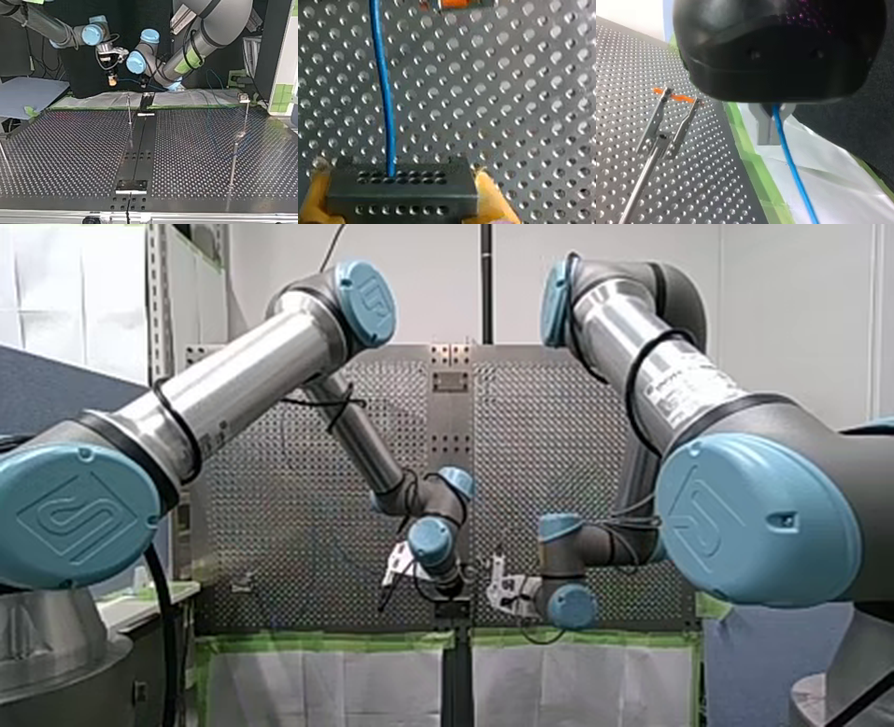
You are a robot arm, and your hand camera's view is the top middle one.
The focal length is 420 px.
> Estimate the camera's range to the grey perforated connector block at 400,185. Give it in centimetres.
11.7 cm, roughly.
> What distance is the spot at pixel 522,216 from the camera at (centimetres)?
I'd say 39.2 cm.
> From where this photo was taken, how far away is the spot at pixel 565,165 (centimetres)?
The depth is 37.5 cm.
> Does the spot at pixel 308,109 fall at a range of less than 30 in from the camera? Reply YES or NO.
YES
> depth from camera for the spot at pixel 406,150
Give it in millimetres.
Its depth is about 385 mm.
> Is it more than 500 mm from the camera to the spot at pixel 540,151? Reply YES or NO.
NO
